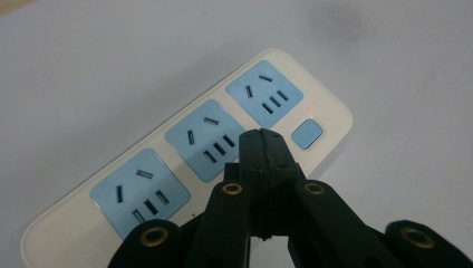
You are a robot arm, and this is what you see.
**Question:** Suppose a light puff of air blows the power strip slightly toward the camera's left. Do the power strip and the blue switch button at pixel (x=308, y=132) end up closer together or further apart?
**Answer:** further apart

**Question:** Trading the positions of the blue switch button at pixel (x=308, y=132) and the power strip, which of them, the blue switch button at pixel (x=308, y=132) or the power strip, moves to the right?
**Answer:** the power strip

